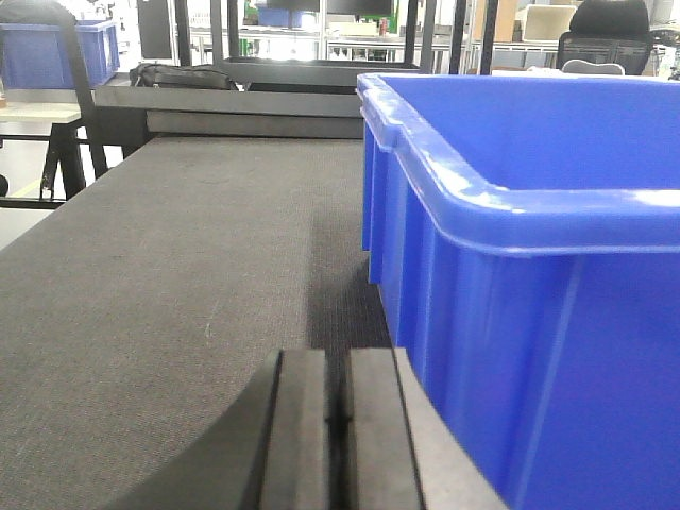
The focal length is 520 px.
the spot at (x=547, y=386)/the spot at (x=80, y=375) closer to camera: The spot at (x=547, y=386)
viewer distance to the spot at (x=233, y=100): 97.8 centimetres
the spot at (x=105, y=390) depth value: 32.9 centimetres
